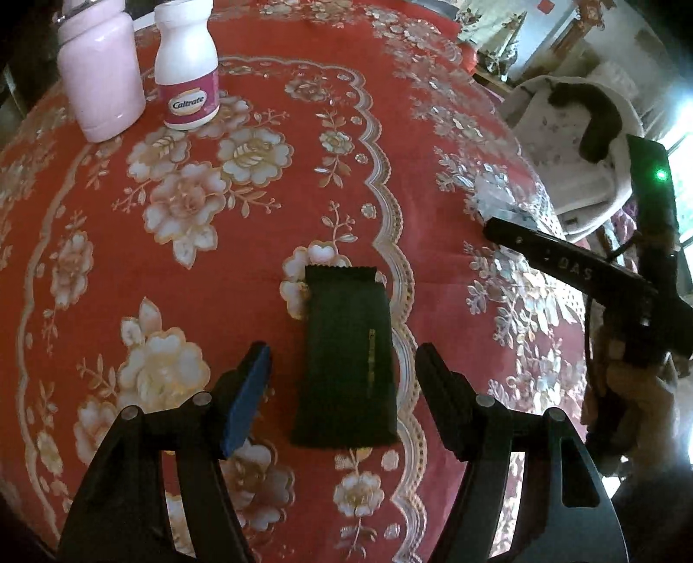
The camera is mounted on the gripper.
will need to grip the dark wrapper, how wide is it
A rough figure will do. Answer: approximately 0.04m
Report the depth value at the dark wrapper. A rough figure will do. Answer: approximately 0.12m
